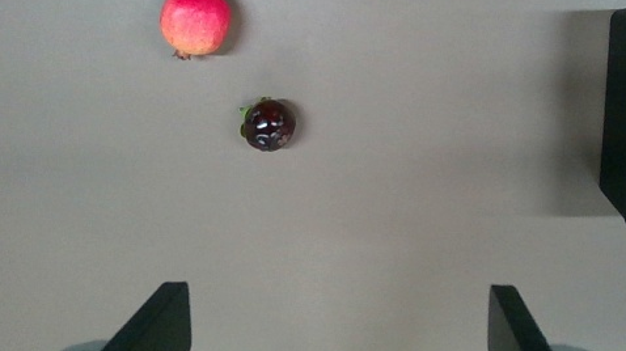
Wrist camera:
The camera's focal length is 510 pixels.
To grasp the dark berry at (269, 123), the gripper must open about 58 millimetres.
